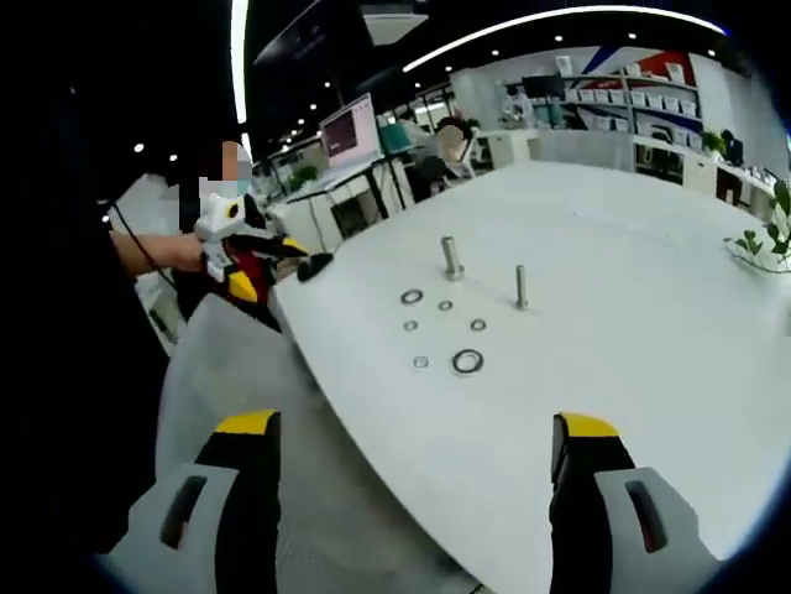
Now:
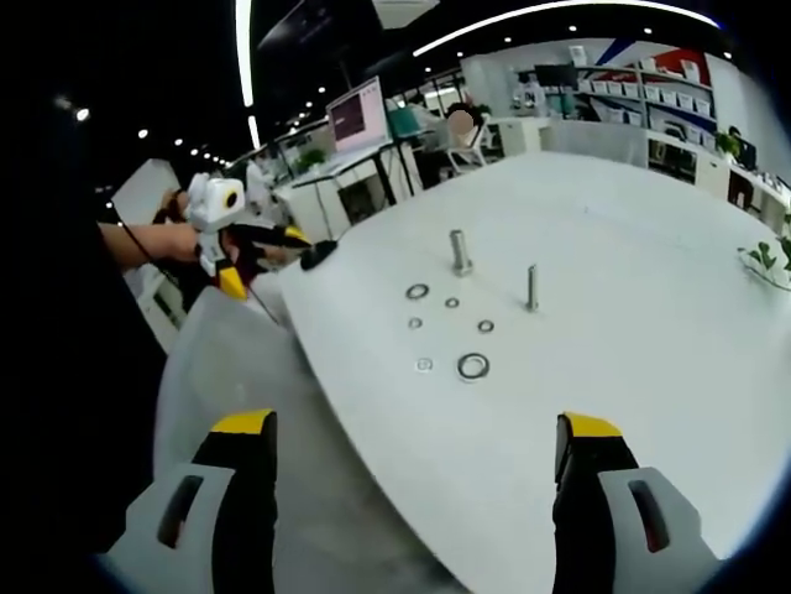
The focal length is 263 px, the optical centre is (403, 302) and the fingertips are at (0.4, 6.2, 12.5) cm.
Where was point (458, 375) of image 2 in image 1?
[453, 370]
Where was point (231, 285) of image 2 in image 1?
[242, 287]
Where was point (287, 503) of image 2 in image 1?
[290, 502]
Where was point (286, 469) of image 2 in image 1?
[289, 469]
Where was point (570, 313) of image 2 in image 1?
[560, 311]
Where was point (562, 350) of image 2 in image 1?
[554, 346]
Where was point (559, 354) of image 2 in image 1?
[550, 349]
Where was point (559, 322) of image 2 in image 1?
[550, 320]
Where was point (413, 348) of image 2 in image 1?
[409, 348]
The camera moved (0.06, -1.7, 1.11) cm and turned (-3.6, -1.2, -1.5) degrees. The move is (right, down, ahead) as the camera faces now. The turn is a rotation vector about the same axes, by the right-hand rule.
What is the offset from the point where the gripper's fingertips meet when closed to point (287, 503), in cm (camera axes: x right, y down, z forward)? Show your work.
Same point in image 1: (290, 502)
Lens distortion: too large to triangulate
Estimated depth ≈ 17.5 cm
Right of the camera ≈ -10.9 cm
Down from the camera ≈ 18.9 cm
Offset = (right, down, depth) − fingertips = (-10.9, 18.9, 17.5) − (0.4, 6.2, 12.5) = (-11.3, 12.7, 5.0) cm
Would the fingertips close on that exact spot? no
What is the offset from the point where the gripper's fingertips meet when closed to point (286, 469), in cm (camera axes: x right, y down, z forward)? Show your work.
Same point in image 1: (289, 469)
Lens distortion: too large to triangulate
Estimated depth ≈ 20.8 cm
Right of the camera ≈ -12.0 cm
Down from the camera ≈ 17.0 cm
Offset = (right, down, depth) − fingertips = (-12.0, 17.0, 20.8) − (0.4, 6.2, 12.5) = (-12.4, 10.8, 8.3) cm
Would the fingertips close on that exact spot? no
